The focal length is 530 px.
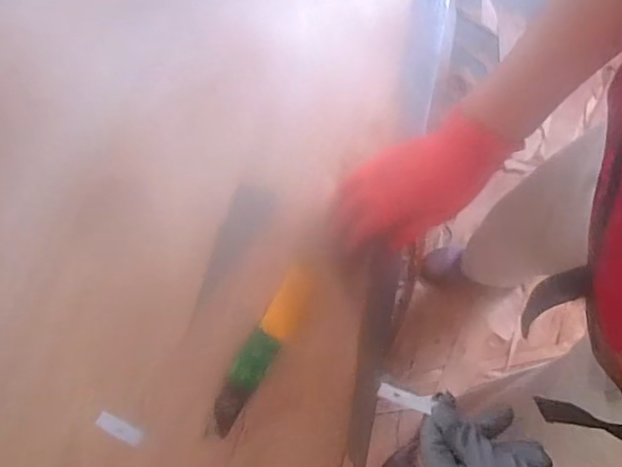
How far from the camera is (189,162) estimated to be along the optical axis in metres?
0.529

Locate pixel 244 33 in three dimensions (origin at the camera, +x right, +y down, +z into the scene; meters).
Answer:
(-0.071, -0.213, 0.560)

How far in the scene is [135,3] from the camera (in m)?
0.573

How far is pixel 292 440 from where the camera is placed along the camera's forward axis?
45.6 centimetres

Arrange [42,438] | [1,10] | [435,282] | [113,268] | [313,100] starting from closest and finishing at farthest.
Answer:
[42,438] < [113,268] < [313,100] < [1,10] < [435,282]

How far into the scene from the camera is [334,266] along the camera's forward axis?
47.7cm

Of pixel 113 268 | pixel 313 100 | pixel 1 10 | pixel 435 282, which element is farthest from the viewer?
pixel 435 282

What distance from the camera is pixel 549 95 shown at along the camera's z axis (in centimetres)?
39.8

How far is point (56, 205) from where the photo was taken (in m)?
0.530

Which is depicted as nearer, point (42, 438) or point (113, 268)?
point (42, 438)

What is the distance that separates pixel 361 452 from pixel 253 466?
95mm

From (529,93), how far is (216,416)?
0.361 meters

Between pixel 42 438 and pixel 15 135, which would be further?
pixel 15 135

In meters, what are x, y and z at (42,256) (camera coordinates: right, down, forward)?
(-0.257, 0.022, 0.505)

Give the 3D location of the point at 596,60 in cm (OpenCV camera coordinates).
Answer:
(20.8, -12.6, 38.4)

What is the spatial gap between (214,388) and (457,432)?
0.207 m

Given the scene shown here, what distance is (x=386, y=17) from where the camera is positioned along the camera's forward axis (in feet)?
1.836

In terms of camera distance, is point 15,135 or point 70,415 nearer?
point 70,415

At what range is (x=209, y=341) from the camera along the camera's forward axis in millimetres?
472

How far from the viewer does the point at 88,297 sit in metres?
0.478

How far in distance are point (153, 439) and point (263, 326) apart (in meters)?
0.131

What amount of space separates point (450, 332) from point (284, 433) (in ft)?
2.702

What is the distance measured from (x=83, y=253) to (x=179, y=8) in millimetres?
278
